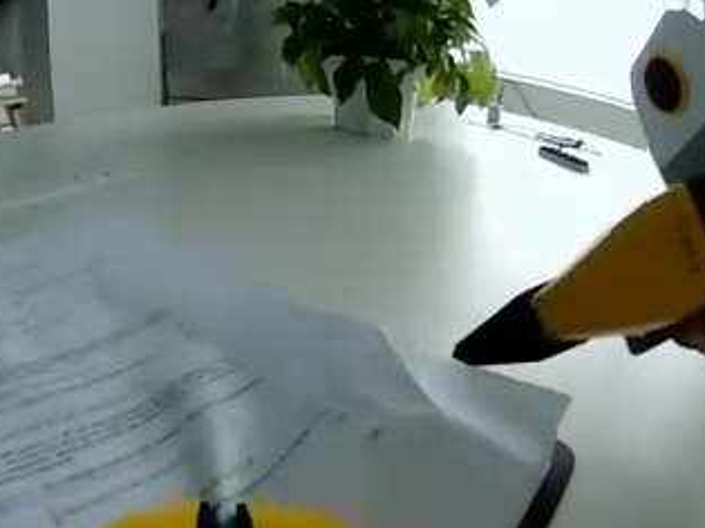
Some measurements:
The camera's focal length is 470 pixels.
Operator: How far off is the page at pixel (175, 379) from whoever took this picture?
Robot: 156 millimeters.
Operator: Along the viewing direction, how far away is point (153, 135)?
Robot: 660 millimeters.
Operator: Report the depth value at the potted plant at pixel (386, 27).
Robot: 627 millimeters.
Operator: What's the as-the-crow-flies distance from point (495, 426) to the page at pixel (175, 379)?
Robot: 116 millimeters.
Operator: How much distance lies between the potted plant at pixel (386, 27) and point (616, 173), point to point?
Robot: 506 millimeters.
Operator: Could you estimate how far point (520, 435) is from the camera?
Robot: 154 millimeters.
